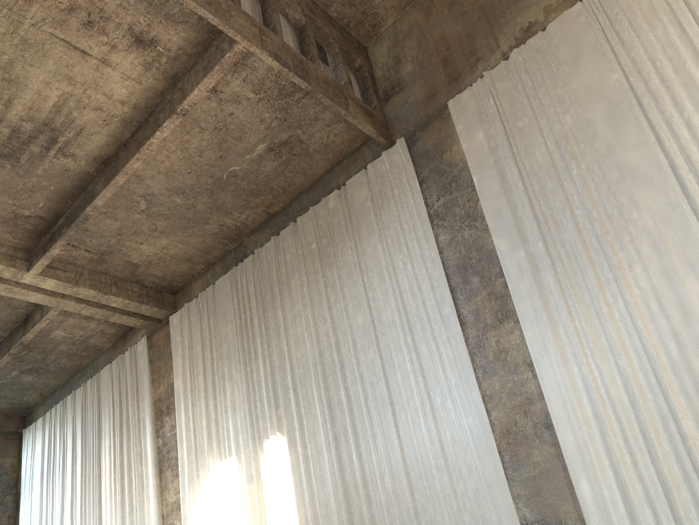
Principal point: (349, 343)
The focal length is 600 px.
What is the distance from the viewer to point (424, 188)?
34.9 ft

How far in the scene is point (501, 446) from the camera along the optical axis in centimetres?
865

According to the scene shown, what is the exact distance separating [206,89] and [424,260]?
14.5 feet

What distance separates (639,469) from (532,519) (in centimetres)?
164

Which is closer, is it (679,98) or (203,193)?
(679,98)

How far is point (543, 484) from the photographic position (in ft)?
26.7

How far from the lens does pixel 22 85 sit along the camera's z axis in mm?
9440

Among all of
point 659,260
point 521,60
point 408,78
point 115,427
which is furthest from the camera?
point 115,427

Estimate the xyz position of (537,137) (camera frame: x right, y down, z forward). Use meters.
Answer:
(2.85, -3.13, 9.09)

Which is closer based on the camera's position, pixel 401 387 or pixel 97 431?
pixel 401 387

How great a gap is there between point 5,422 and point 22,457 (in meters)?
1.41

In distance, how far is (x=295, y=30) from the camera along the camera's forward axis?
35.7 feet

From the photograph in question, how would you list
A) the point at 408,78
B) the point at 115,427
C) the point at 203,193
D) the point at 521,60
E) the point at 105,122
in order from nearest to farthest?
the point at 521,60
the point at 105,122
the point at 408,78
the point at 203,193
the point at 115,427

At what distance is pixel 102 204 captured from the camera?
1136 centimetres

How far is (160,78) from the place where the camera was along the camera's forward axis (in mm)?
9783

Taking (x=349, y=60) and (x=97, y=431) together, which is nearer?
(x=349, y=60)

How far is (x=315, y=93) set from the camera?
9902mm

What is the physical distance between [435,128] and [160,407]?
30.6 ft

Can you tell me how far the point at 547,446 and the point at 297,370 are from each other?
511 centimetres

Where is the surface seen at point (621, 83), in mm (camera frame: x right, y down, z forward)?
(3797, -3624, 8374)

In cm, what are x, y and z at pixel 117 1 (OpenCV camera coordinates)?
(-330, -486, 852)

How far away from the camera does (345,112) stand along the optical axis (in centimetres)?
1038

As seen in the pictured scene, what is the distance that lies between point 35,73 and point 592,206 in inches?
338
